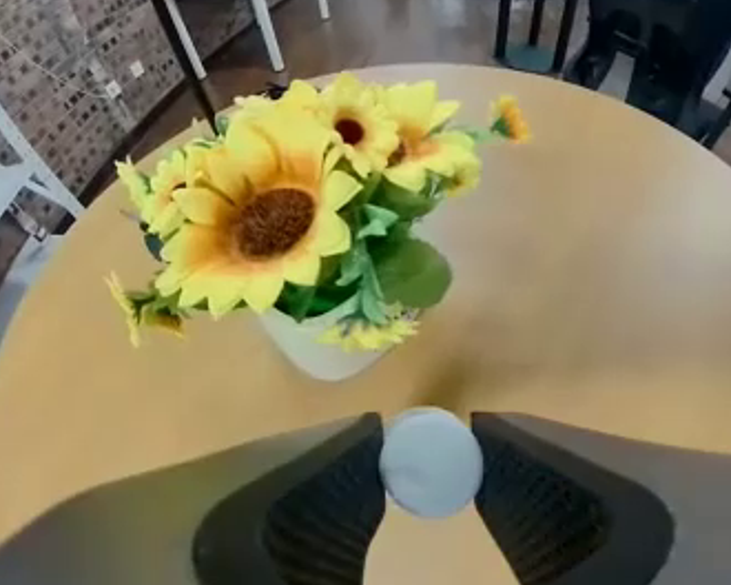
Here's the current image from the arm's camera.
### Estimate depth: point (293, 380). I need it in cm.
About 25.6 centimetres

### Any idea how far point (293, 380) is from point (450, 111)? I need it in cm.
About 21.3 centimetres

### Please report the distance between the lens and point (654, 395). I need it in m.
About 0.196 metres

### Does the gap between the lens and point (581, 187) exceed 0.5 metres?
No

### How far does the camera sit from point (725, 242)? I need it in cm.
About 23.0 centimetres

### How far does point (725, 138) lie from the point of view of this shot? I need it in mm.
About 1224 millimetres

